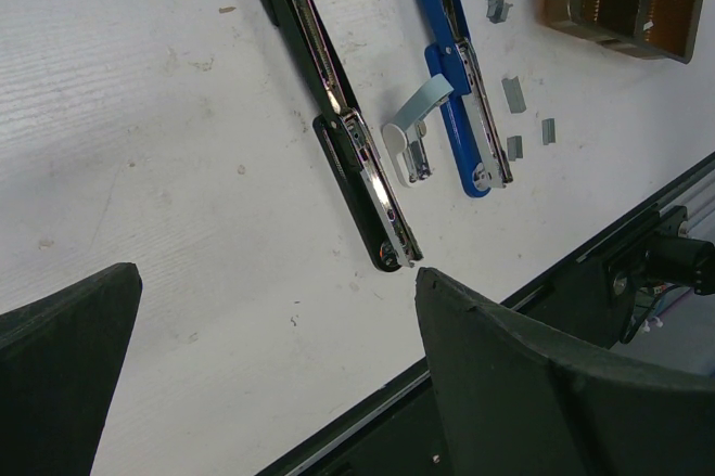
Q: Should the TCP slide left or right to align with the blue stapler?
A: right
Q: The blue stapler: how far in front of the fingers, along the direction the hand points in m?
A: 0.245 m
